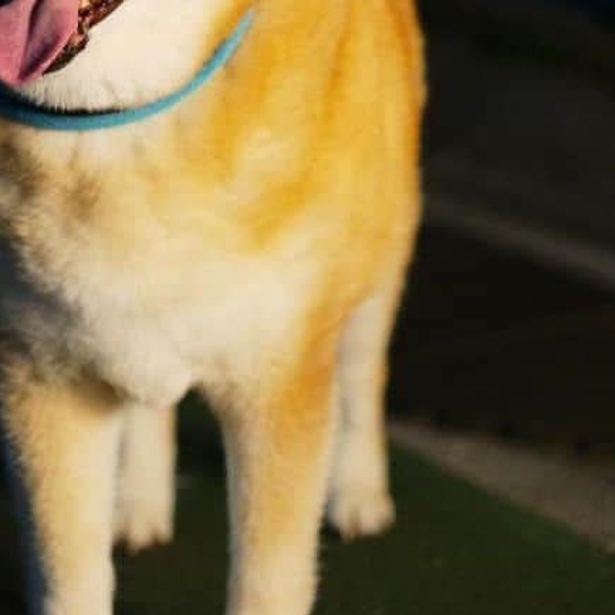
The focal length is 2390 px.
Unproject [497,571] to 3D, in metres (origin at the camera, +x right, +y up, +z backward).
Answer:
(0.31, -0.44, -4.03)

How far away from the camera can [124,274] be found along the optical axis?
319cm

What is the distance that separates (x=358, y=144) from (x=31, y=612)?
82cm

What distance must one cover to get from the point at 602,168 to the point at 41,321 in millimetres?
3150

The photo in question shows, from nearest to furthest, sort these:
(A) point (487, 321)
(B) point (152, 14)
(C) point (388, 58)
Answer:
(B) point (152, 14) < (C) point (388, 58) < (A) point (487, 321)

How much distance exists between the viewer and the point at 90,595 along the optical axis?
3.38 m

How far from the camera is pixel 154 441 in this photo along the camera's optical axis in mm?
4088

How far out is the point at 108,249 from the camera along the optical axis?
10.4 feet

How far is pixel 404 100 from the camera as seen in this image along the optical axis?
388cm

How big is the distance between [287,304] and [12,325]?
0.38 meters

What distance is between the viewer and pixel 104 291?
3.19 metres

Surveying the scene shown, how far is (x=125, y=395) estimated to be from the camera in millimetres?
3327

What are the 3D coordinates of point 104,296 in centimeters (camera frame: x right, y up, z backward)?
(-27, 1, -320)

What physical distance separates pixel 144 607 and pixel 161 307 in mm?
830

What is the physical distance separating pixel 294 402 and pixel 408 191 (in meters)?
0.72

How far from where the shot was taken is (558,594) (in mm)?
3929

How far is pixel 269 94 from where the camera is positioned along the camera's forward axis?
3274 mm

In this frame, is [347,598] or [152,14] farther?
[347,598]

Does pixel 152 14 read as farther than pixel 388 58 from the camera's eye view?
No

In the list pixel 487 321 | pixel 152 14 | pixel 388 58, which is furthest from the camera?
pixel 487 321

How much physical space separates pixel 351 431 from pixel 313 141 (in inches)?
36.1

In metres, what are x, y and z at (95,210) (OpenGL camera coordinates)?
(-0.28, 0.13, -3.18)
